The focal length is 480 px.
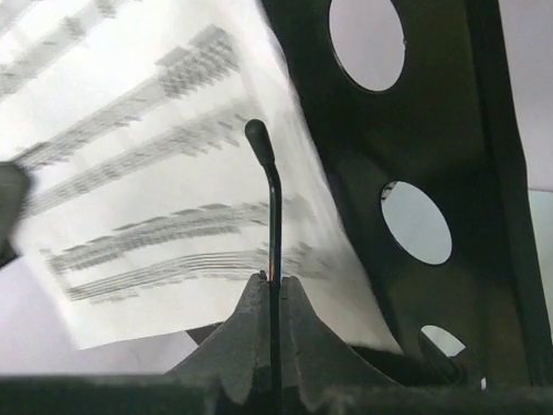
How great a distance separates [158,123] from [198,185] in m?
0.029

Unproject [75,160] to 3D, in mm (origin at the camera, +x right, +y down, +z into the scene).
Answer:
(-89, -21, 213)

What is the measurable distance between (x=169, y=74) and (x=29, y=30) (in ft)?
0.217

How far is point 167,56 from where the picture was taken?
171 mm

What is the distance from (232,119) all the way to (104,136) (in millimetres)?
64

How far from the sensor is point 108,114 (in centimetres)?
19.5

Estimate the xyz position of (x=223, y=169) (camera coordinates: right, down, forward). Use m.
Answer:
(-0.020, -0.014, 0.183)

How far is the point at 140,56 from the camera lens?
175mm

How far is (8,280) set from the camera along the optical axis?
761 millimetres

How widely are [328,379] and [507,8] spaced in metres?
0.616

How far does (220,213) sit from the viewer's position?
19.5 cm

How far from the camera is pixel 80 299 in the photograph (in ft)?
0.831

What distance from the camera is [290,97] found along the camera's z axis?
0.158 m

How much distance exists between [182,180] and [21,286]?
70.3 cm

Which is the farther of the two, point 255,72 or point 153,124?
point 153,124

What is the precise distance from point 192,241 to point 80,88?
7.7cm

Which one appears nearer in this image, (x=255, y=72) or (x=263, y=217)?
(x=255, y=72)

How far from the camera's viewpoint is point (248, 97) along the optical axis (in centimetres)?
16.4

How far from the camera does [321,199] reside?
164 mm

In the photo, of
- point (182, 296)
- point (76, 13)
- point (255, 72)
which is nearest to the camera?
point (255, 72)

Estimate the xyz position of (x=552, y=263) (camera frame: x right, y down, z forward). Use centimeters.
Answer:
(40.5, 8.2, 68.7)

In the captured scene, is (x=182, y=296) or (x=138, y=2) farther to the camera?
(x=182, y=296)

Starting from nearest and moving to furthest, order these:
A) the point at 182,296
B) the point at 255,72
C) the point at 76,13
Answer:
the point at 255,72
the point at 76,13
the point at 182,296
